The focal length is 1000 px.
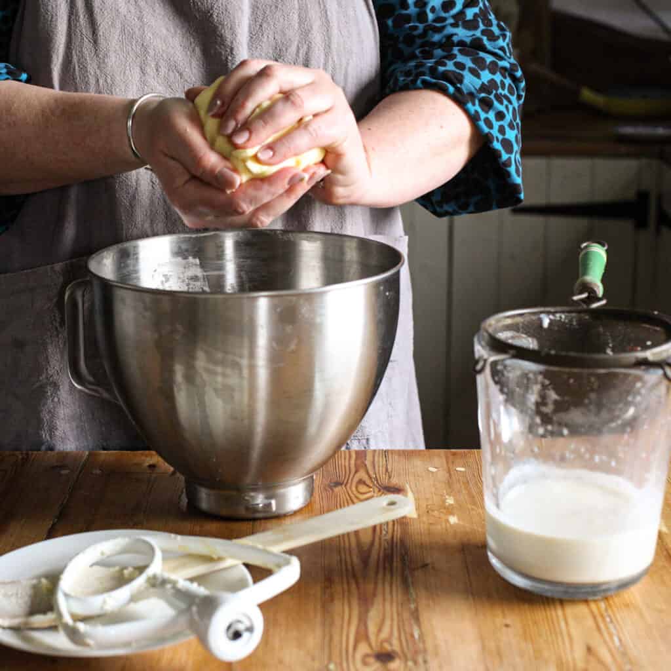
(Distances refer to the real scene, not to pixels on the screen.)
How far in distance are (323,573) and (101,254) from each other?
1.09 feet

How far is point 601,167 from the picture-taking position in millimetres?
2305

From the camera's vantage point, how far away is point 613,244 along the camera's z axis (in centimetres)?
236

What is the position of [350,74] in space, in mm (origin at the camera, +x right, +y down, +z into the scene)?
(16, -276, 1059)

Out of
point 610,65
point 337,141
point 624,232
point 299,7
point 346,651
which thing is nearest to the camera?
point 346,651

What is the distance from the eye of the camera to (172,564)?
704 mm

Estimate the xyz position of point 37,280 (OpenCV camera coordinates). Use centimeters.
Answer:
(-31, -6, 102)

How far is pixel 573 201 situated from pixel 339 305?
1709 mm

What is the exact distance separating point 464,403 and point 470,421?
5 centimetres

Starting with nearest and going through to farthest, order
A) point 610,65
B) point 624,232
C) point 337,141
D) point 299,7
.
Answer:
point 337,141
point 299,7
point 624,232
point 610,65

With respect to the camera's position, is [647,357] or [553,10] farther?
[553,10]

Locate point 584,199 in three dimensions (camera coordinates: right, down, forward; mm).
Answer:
(578, -316, 2322)

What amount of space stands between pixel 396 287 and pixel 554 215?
1627 mm

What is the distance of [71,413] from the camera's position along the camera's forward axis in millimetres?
1048

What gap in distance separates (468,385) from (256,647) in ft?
6.14

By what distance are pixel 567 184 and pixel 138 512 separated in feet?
5.61

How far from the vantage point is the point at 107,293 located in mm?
765

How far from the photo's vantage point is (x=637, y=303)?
2387 mm

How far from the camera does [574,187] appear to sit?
2316mm

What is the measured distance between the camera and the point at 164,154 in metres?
0.85

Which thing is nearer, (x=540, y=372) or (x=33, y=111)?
(x=540, y=372)

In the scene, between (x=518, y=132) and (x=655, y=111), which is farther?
(x=655, y=111)

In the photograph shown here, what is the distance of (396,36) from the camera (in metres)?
1.10
